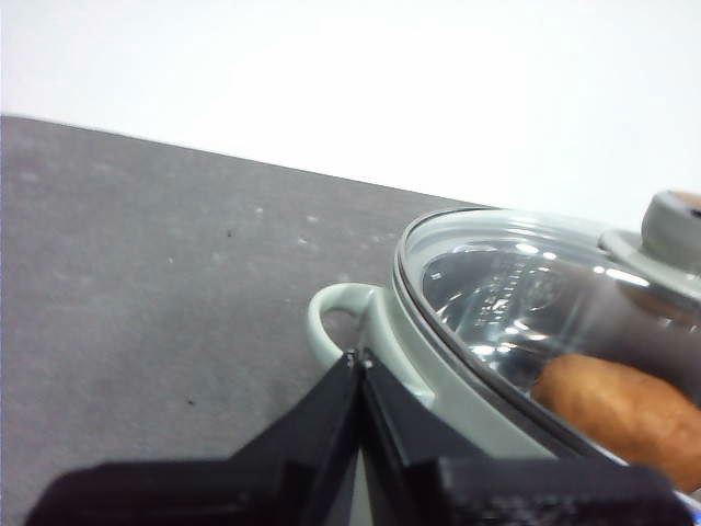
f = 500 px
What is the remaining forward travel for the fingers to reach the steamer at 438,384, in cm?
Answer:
3 centimetres
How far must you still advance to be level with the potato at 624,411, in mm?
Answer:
81 millimetres
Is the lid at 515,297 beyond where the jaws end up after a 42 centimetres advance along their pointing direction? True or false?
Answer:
False
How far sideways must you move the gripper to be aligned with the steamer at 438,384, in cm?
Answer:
3 centimetres right
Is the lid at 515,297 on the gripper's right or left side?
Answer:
Right
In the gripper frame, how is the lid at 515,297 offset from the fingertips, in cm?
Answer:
10 centimetres right, then 6 centimetres down, then 18 centimetres forward
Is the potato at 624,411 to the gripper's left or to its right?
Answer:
Right
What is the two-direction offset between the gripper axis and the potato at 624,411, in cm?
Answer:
13 centimetres right, then 8 centimetres down
